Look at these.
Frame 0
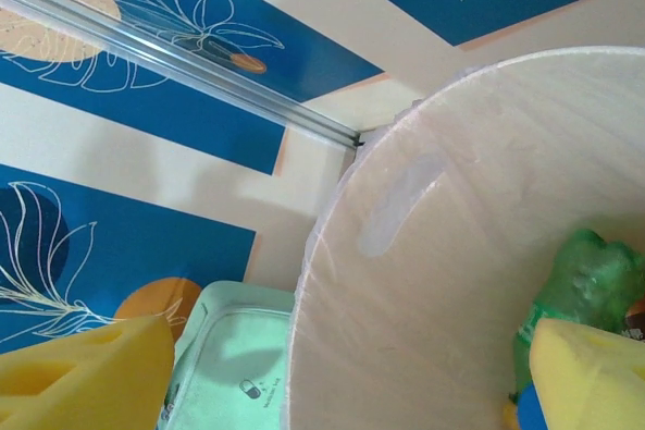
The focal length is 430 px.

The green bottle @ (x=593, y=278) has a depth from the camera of 31 centimetres.
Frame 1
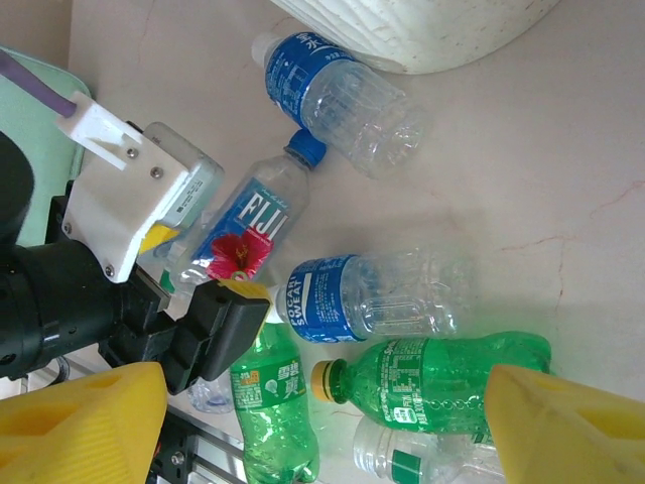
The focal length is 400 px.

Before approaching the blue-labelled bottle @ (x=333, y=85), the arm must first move 1 centimetre right and 5 centimetres up.
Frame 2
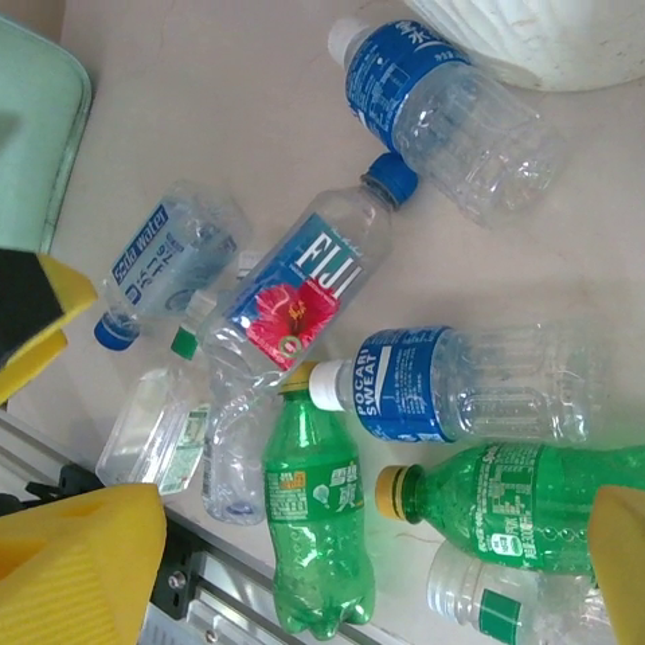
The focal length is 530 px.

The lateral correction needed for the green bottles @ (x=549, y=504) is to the right.
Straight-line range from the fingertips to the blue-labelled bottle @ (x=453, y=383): 17 centimetres.
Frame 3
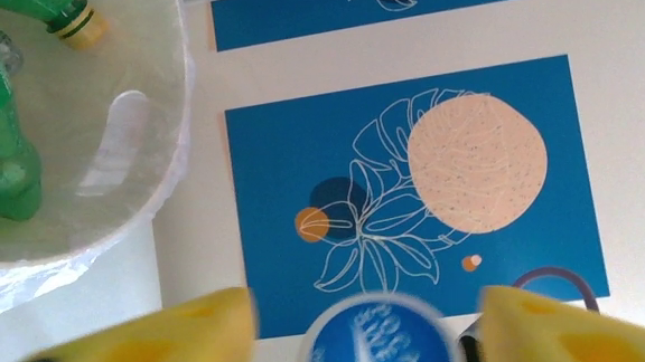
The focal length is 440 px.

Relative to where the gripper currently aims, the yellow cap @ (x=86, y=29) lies 18 centimetres left and 2 centimetres up.
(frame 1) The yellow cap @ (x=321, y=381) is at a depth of 29 centimetres.
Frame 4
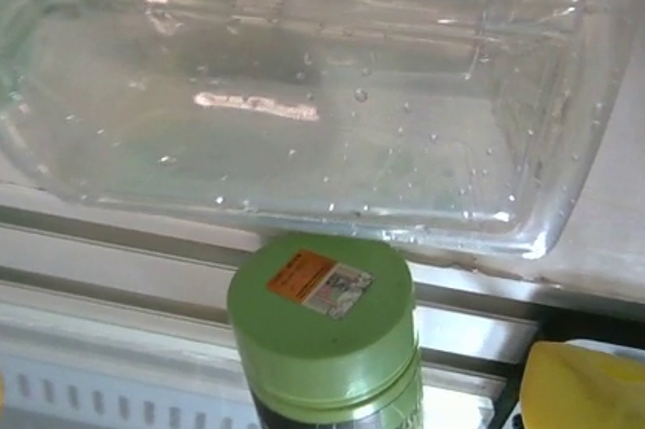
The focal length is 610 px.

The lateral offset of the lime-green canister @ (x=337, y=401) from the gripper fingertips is 2 centimetres right.
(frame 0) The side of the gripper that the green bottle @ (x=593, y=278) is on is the right.
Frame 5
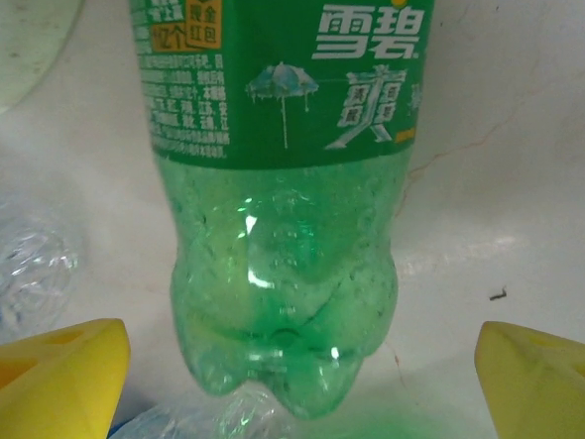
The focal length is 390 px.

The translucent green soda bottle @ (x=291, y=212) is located 3 centimetres from the end effector's fingertips.
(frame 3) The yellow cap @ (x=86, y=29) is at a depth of 29 centimetres.
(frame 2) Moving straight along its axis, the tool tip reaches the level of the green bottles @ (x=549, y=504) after 10 centimetres.
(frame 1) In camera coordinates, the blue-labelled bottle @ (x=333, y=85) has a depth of 27 centimetres.
